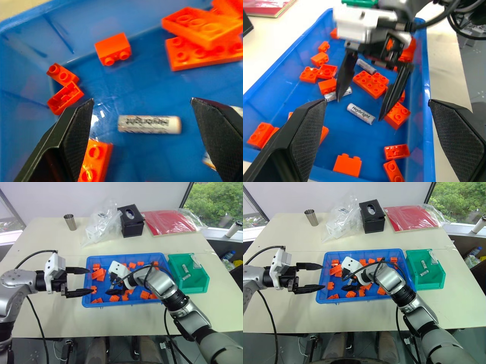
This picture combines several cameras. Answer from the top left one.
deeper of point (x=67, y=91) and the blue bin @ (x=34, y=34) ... point (x=67, y=91)
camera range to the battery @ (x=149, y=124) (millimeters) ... 127
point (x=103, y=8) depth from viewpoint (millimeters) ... 132
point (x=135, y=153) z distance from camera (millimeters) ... 127
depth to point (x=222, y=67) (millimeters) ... 140
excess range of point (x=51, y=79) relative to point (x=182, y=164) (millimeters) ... 51
